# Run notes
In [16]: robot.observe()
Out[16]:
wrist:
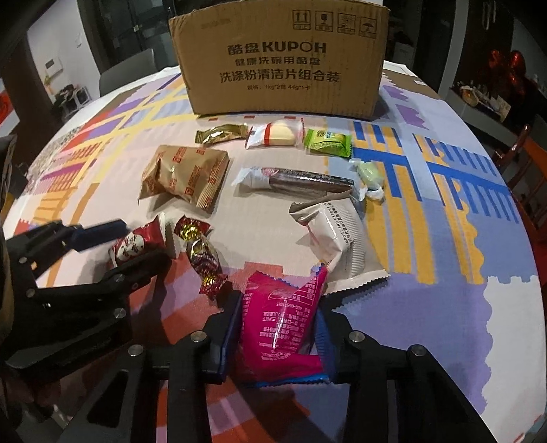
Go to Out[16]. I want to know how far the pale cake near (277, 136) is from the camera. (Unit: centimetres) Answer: 20.2
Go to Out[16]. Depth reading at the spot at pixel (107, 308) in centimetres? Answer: 8.0
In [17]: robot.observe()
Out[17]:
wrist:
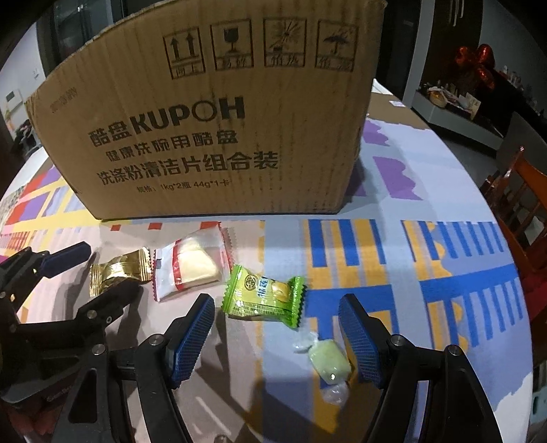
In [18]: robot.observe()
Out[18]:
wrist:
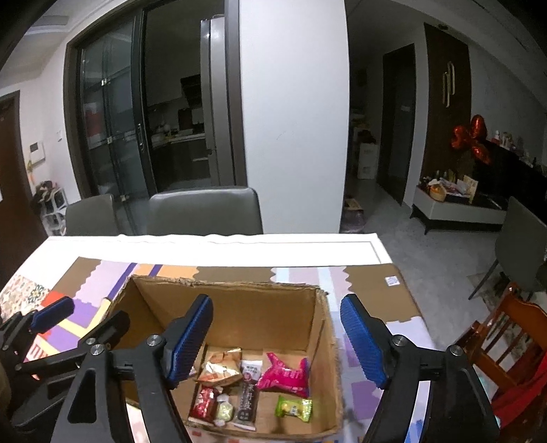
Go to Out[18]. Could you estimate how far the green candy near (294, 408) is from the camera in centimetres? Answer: 18.7
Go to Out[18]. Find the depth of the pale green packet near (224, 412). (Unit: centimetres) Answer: 18.5
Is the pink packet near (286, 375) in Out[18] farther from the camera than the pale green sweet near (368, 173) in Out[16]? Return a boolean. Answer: True
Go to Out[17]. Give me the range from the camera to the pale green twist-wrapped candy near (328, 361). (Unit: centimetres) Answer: 9.5
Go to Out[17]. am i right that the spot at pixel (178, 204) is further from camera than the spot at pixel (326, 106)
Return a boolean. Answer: True
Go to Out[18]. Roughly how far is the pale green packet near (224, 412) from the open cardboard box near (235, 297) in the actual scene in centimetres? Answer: 15.7
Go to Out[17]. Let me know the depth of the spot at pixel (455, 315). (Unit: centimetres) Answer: 10.7
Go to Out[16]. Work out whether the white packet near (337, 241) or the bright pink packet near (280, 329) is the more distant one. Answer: white packet
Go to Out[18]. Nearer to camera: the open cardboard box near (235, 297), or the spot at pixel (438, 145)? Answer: open cardboard box near (235, 297)
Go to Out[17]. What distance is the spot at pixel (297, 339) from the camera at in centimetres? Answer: 11.1
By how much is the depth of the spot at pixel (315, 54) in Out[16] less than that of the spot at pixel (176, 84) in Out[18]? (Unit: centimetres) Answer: 250.0
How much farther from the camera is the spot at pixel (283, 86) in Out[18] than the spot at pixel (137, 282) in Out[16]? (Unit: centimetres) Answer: 89.3
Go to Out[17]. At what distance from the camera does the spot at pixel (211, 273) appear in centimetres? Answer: 13.0
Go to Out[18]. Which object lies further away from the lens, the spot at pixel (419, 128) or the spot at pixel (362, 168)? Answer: spot at pixel (362, 168)
